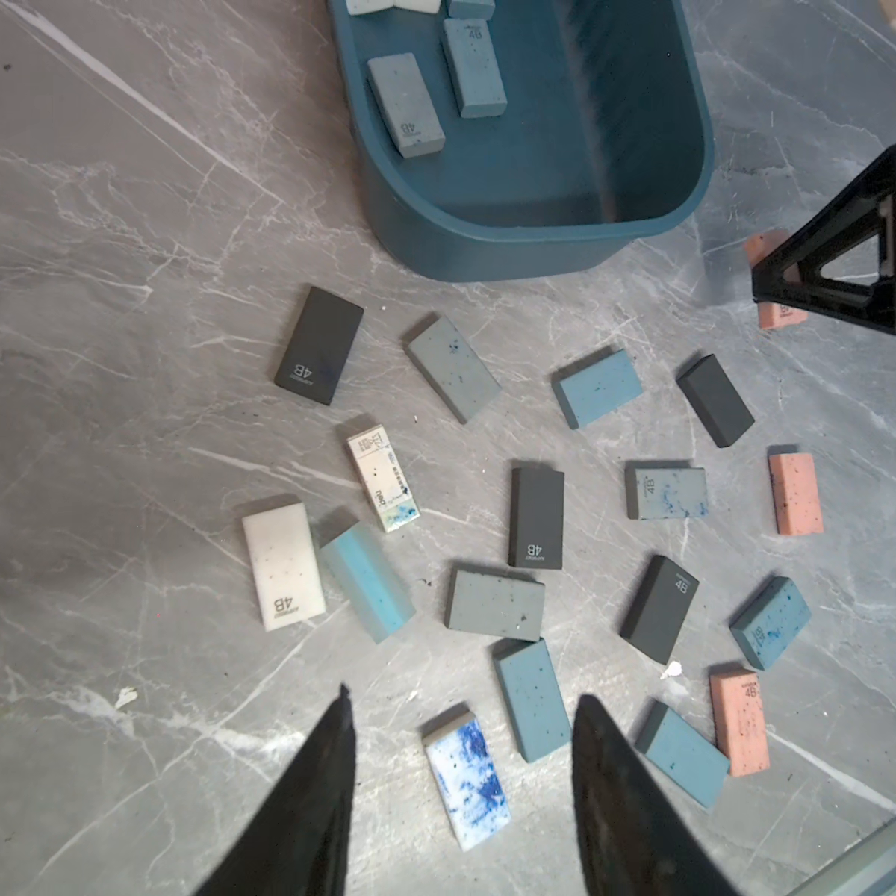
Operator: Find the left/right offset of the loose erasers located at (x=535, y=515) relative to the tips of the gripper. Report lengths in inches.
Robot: right: 1.3
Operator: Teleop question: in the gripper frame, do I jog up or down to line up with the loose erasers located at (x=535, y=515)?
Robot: down
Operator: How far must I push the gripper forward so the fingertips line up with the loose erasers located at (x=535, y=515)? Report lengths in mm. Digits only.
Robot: 137
